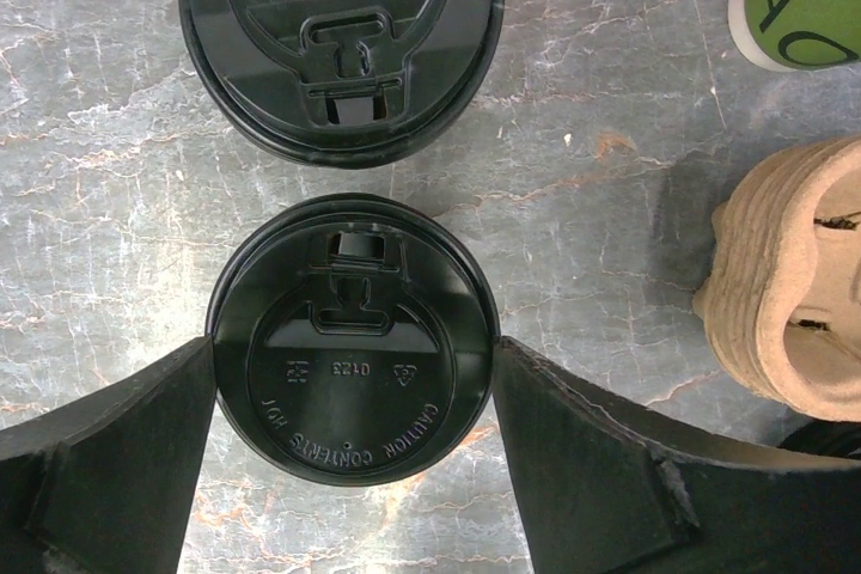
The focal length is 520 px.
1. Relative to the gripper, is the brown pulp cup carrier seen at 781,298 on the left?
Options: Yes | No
No
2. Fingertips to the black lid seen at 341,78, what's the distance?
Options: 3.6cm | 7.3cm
7.3cm
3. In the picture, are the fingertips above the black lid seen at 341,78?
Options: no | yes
no
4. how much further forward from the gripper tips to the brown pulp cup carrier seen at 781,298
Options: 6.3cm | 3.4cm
3.4cm
